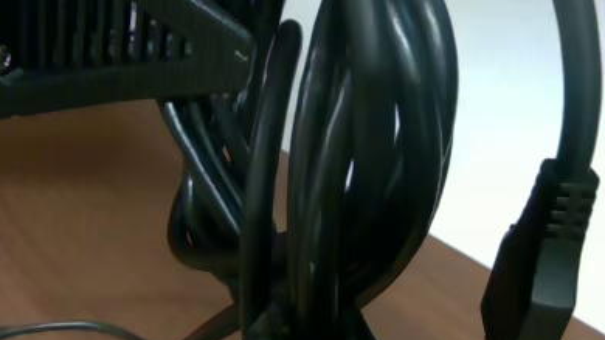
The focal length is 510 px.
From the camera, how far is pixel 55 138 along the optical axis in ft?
2.688

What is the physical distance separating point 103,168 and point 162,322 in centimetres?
31.5

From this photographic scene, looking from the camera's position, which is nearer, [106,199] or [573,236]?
[573,236]

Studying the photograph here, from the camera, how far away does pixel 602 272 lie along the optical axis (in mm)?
552

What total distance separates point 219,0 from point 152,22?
0.058 ft

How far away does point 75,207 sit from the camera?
0.684m

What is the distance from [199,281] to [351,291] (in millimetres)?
525

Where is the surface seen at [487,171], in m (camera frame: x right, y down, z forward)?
(0.226, 0.002, 0.606)

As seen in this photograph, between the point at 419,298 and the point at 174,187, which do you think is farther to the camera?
the point at 174,187

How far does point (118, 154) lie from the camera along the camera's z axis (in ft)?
2.630

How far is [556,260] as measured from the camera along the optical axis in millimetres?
98

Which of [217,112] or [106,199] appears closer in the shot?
[217,112]

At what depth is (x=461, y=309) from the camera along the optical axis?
590 millimetres

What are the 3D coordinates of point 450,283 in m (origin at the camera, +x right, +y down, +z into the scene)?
(0.183, 0.139, 0.625)

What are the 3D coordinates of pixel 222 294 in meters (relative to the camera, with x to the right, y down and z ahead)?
(-0.090, 0.140, 0.582)

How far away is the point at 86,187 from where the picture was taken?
725mm

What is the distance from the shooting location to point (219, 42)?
0.119m

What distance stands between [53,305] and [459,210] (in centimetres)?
48.9

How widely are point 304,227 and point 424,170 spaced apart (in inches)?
0.92

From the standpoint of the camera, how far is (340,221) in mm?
91

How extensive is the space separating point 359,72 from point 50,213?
68.4 centimetres

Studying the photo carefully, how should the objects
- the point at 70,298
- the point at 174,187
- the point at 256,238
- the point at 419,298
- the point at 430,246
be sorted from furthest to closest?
1. the point at 174,187
2. the point at 430,246
3. the point at 419,298
4. the point at 70,298
5. the point at 256,238

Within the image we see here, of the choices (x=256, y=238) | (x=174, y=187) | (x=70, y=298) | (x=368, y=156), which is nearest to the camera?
(x=368, y=156)
